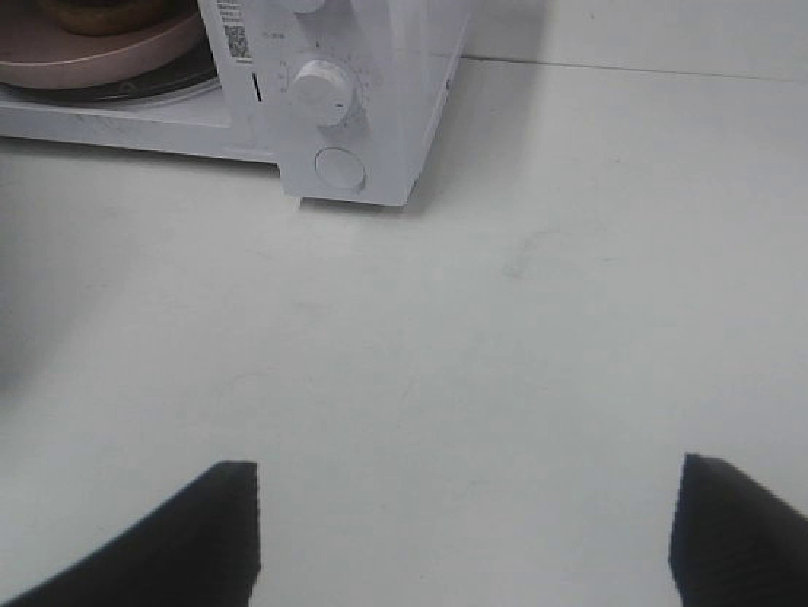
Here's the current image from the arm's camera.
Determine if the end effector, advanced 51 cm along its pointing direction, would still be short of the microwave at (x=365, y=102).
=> No
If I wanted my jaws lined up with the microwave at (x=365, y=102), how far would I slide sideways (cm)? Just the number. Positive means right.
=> -5.7
